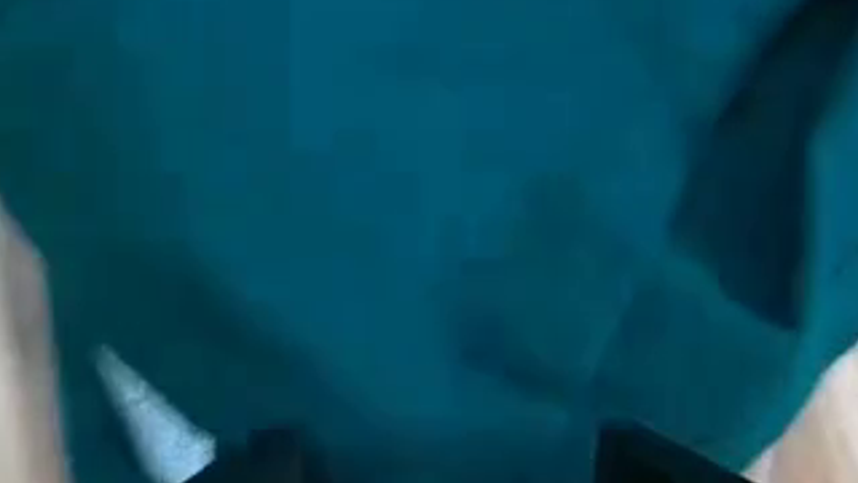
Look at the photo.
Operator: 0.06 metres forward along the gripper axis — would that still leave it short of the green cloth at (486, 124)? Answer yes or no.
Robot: no
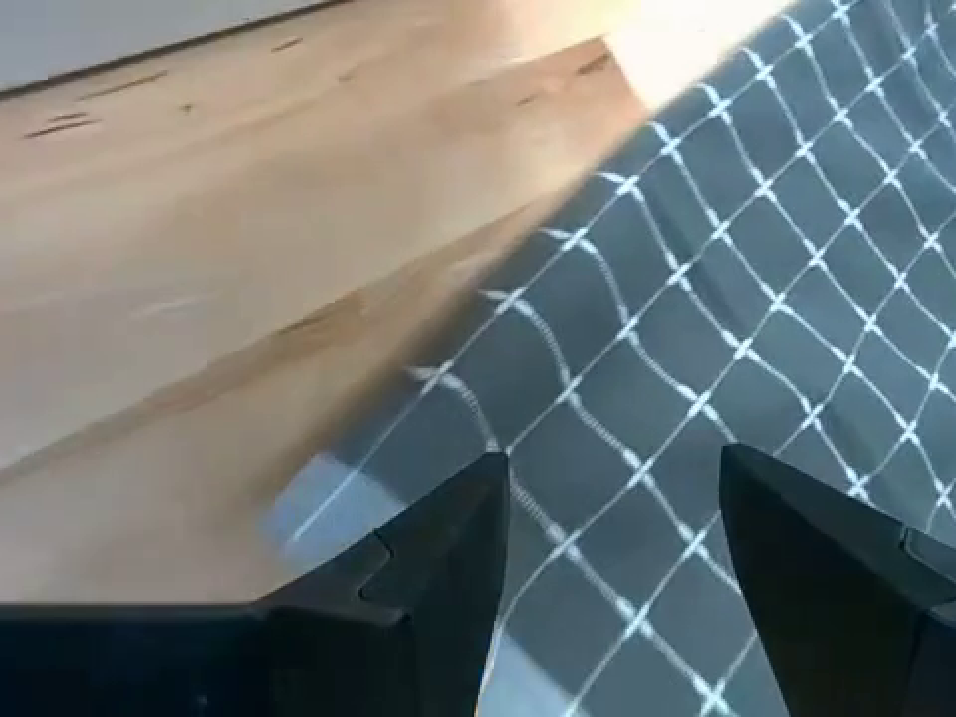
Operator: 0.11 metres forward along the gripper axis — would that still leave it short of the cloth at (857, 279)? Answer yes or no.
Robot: yes
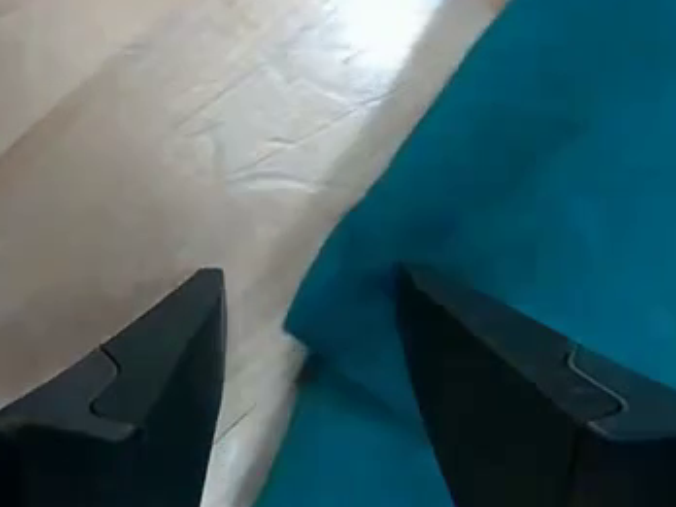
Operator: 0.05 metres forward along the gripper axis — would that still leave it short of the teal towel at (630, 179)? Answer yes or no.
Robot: no
